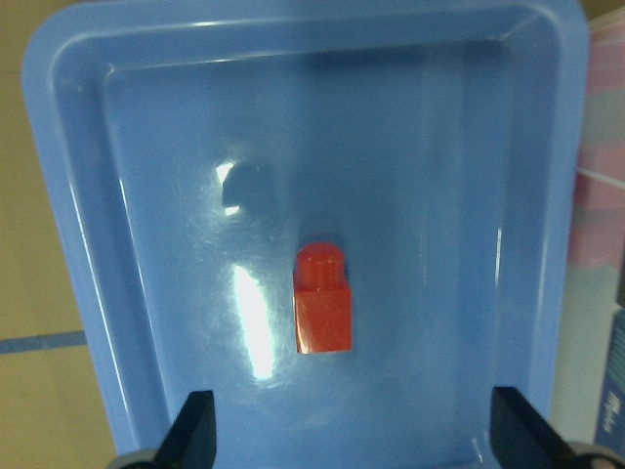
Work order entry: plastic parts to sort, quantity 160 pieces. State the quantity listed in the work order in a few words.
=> 160 pieces
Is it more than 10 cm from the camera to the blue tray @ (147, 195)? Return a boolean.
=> true
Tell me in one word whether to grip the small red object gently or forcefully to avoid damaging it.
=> Gently
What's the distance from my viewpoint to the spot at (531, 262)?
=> That's 24.7 cm.
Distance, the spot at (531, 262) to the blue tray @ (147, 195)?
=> Roughly 21.2 cm.
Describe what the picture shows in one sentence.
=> A small red object with a rounded top and a square base lies in a shiny blue tray, with dark gripper fingertips at the bottom edge of the view.
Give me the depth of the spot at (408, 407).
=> Roughly 30.0 cm.
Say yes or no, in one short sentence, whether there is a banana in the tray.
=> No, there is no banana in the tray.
